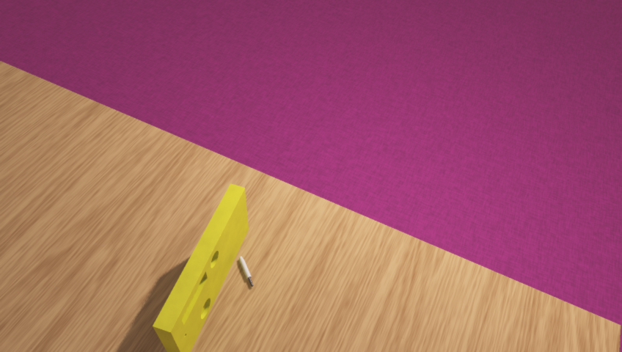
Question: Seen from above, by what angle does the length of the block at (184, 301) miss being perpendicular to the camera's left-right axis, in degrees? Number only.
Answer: 14

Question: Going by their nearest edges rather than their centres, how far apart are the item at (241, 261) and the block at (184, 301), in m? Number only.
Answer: 0.006

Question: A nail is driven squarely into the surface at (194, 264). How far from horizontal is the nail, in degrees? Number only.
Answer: 90

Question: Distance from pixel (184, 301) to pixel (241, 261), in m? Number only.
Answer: 0.156

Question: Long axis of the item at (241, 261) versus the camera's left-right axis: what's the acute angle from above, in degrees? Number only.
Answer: 65

